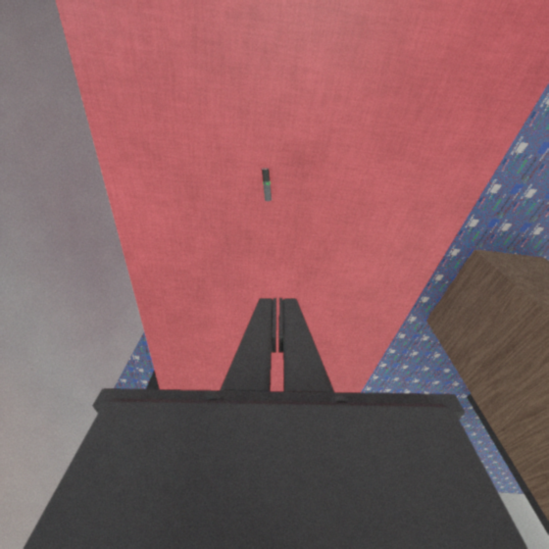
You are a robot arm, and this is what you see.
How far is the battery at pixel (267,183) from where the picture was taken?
0.35 m
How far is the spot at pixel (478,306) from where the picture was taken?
1.35 m
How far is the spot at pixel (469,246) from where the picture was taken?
1.41 m
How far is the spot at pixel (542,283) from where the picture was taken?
1.20 m
